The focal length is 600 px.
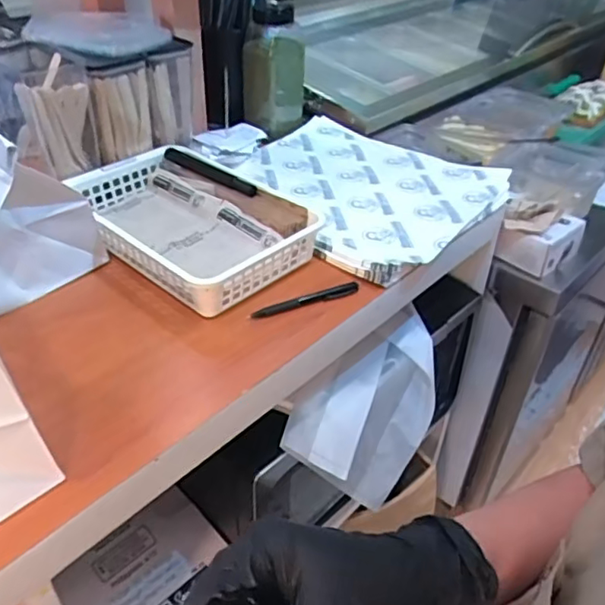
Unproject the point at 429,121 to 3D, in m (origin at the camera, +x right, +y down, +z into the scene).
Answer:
(0.237, -0.338, 1.113)

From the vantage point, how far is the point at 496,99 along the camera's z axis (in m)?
1.240

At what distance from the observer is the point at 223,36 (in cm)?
91.0

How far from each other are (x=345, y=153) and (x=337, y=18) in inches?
18.60

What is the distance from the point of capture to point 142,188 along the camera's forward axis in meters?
0.827

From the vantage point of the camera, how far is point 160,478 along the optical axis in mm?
508

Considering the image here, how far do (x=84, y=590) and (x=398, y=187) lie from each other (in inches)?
26.29

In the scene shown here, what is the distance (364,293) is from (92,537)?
0.374m

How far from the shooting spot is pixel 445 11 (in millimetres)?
1512

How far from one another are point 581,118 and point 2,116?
42.76 inches

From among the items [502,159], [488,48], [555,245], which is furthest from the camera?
[488,48]

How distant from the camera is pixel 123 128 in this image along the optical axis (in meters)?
0.814

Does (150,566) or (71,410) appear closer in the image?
(71,410)

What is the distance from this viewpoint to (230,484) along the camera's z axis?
2.721 ft

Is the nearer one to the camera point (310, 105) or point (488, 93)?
point (310, 105)

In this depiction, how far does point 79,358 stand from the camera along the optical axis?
1.914ft

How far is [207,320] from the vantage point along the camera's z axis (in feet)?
2.075

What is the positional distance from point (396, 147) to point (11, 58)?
58.4 centimetres

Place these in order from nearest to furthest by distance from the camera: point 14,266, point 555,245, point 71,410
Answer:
1. point 71,410
2. point 14,266
3. point 555,245

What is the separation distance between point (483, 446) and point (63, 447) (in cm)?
93.6

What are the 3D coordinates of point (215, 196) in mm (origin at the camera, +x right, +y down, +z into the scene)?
(-114, -139, 780)

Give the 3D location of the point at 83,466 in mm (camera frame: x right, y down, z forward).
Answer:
(-181, 135, 492)

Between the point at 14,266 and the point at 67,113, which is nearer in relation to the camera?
the point at 14,266
